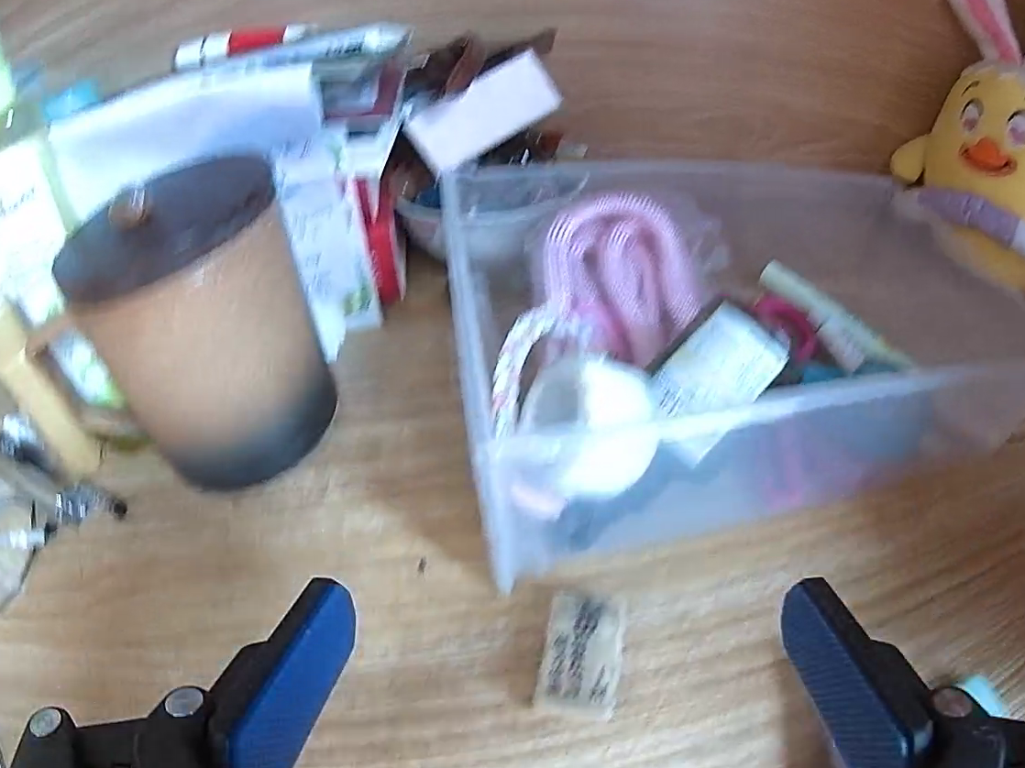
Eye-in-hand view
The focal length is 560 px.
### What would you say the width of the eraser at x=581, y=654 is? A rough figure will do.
Probably around 25 mm.

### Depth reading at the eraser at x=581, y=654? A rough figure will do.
I'd estimate 162 mm.

